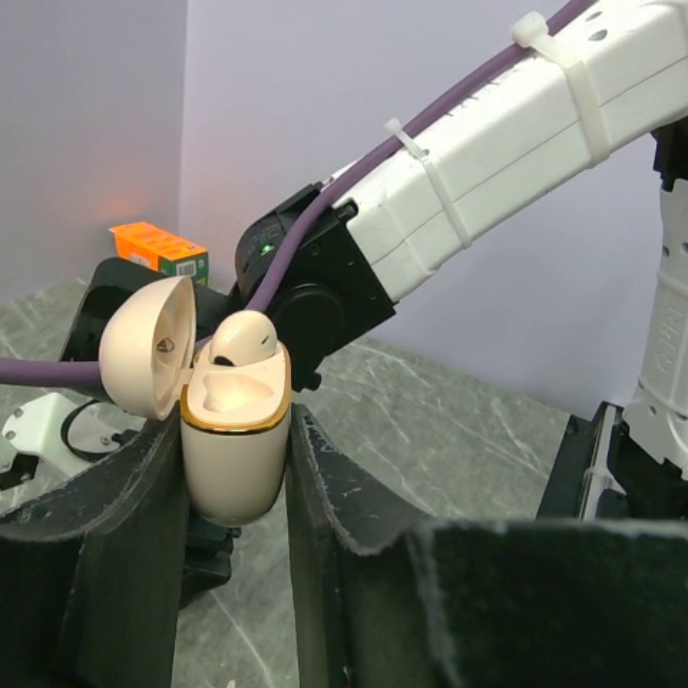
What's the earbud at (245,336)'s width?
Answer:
Around 16 mm, I'd say.
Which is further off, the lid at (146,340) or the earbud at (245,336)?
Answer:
The earbud is further away.
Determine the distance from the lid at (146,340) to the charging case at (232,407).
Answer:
roughly 23 mm
